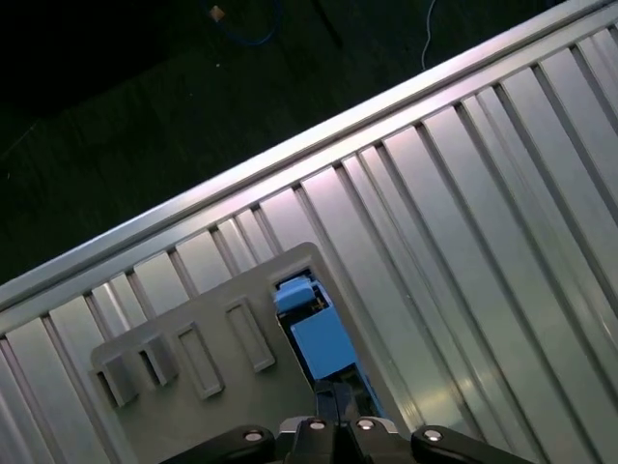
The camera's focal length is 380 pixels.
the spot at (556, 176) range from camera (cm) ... 33.1
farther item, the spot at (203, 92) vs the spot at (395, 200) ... spot at (203, 92)
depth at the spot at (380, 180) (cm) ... 32.8
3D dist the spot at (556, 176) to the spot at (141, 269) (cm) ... 36.6
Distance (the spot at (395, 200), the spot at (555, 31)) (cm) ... 21.2
